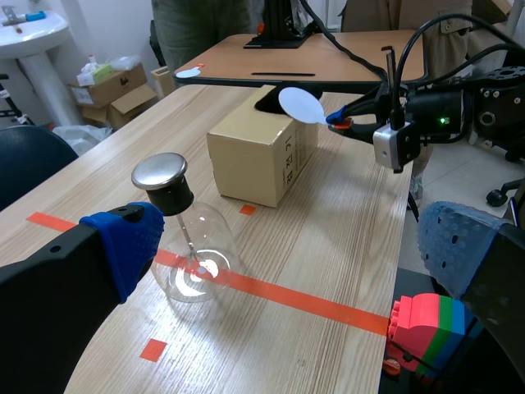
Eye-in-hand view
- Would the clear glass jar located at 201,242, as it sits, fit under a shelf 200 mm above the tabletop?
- yes
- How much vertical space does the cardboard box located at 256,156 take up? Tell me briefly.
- It's 103 mm tall.
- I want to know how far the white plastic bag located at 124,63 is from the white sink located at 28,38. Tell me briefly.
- It's about 526 mm.
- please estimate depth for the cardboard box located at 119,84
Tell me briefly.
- It's roughly 2134 mm from the lens.
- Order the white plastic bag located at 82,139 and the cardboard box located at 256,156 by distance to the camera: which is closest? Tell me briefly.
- Going with the cardboard box.
